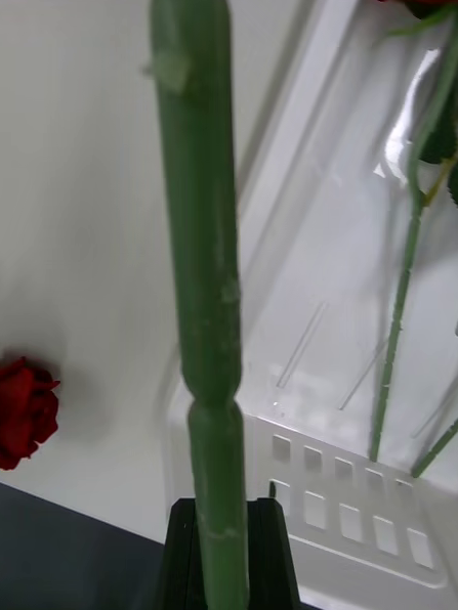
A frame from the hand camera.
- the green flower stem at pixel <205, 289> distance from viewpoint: 53 mm
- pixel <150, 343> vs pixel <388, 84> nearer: Pixel <388, 84>
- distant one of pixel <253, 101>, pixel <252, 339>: Pixel <252, 339>
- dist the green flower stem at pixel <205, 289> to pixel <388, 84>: 210 mm
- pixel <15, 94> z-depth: 238 mm
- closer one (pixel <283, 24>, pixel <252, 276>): Pixel <283, 24>
